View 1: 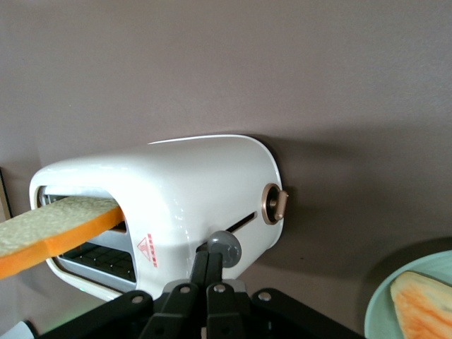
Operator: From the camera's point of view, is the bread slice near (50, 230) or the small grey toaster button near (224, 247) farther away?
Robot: The bread slice.
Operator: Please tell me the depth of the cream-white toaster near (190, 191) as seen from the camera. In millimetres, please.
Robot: About 184 mm.
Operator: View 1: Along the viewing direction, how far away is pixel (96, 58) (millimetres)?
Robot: About 433 mm.
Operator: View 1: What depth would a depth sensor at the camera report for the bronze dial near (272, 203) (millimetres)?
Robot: About 255 mm.
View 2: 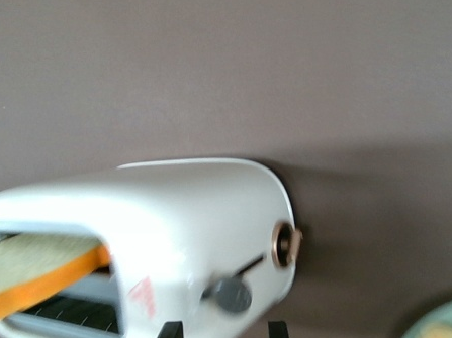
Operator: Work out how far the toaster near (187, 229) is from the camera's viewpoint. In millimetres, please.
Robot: About 224 mm.
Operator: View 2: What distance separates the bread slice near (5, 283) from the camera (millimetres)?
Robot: About 226 mm.
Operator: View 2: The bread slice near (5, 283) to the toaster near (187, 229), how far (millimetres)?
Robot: About 109 mm.
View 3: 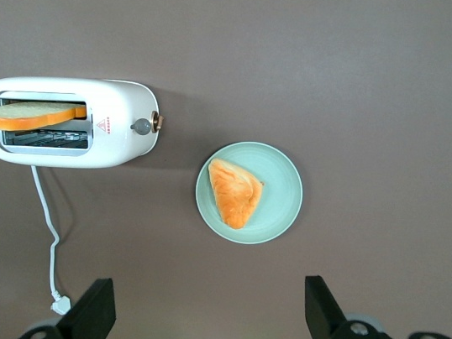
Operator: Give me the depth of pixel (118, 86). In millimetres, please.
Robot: About 479 mm.
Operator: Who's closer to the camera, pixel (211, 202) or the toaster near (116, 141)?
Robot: The toaster near (116, 141).
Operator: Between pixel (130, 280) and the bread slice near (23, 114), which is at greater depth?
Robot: Pixel (130, 280).
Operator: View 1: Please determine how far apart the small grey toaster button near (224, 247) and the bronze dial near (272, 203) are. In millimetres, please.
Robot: About 99 mm.
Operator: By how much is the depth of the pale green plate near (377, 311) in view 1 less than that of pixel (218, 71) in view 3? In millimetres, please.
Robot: 335 mm.
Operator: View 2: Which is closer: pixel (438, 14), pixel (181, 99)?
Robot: Pixel (438, 14).
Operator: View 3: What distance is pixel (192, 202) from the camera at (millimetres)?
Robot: About 644 mm.
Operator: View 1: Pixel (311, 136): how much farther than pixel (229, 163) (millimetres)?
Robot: About 42 mm.
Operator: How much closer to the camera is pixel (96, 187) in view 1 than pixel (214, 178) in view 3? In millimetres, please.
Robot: 378 mm.
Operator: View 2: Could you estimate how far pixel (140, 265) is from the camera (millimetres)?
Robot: About 221 mm.
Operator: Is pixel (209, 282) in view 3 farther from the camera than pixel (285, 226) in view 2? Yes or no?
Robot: Yes.
